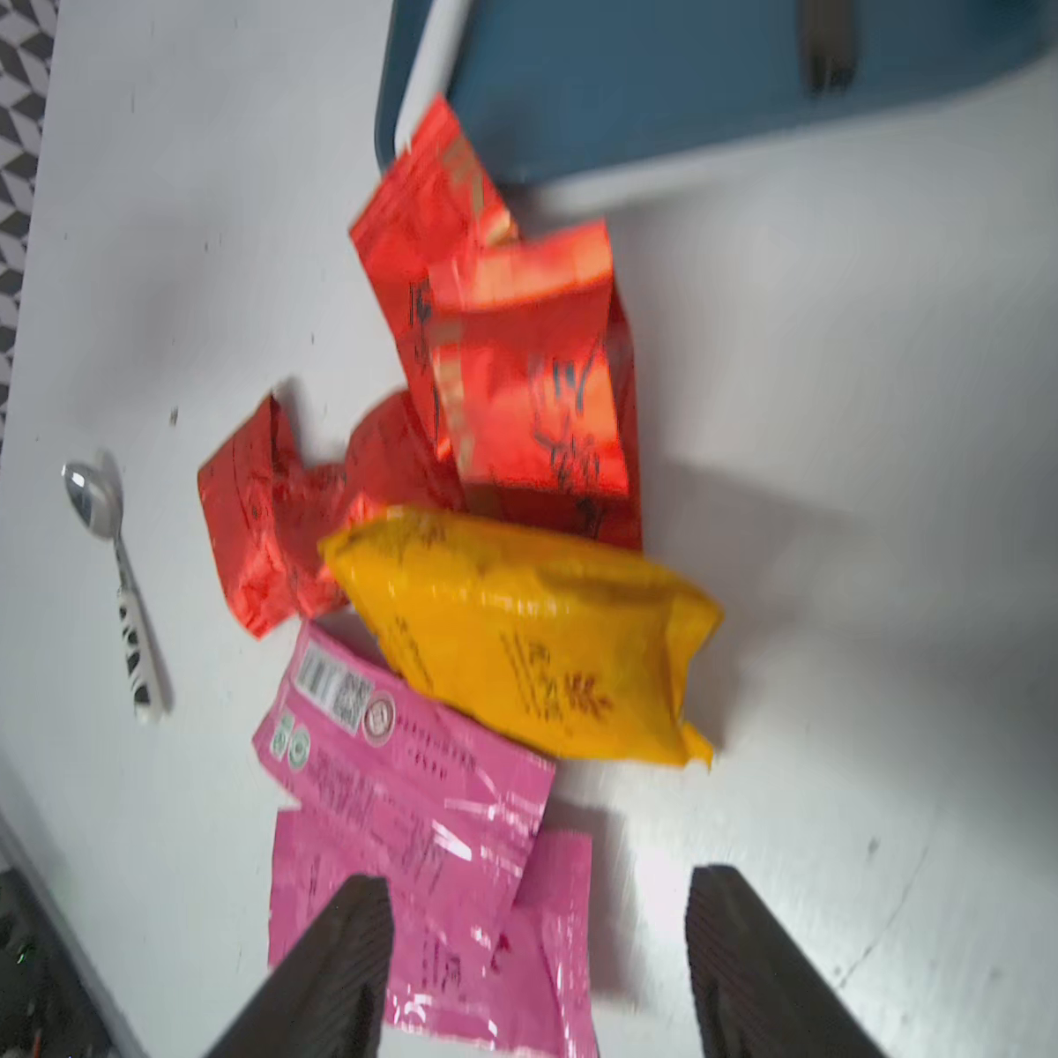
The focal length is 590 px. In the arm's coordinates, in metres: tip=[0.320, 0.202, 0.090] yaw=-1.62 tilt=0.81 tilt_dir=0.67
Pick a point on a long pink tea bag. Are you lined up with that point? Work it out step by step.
Long pink tea bag: pixel (419, 787)
Going straight down, the gripper lands at: (676, 782)
Gap right in the picture: about -0.079 m
Gap up in the picture: about -0.011 m
Picture right, in the arm's axes = (cos(yaw), sin(yaw)) = (cos(-1.62), sin(-1.62)) = (-0.049, -0.999)
Picture up, in the arm's axes = (-sin(yaw), cos(yaw)) = (0.999, -0.049)
Move = gap right * picture right + gap up * picture up = -0.079 * (-0.049, -0.999) + (-0.011) * (0.999, -0.049) = (-0.007, 0.079) m
New position = tip + move = (0.320, 0.202) + (-0.007, 0.079) = (0.313, 0.281) m
Length of the move = sqrt((-0.007)^2 + 0.079^2) = 0.079 m
Lined up (within 0.02 m)? 0.079 >= 0.02, so no
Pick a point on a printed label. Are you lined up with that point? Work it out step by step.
Printed label: pixel (325, 681)
Going straight down, the gripper lands at: (676, 782)
Gap right in the picture: about -0.124 m
Gap up in the picture: about 0.018 m
Picture right, in the arm's axes = (cos(yaw), sin(yaw)) = (cos(-1.62), sin(-1.62)) = (-0.049, -0.999)
Picture up, in the arm's axes = (-sin(yaw), cos(yaw)) = (0.999, -0.049)
Move = gap right * picture right + gap up * picture up = -0.124 * (-0.049, -0.999) + 0.018 * (0.999, -0.049) = (0.024, 0.123) m
New position = tip + move = (0.320, 0.202) + (0.024, 0.123) = (0.344, 0.325) m
Length of the move = sqrt(0.024^2 + 0.123^2) = 0.125 m
Lined up (within 0.02 m)? 0.125 >= 0.02, so no
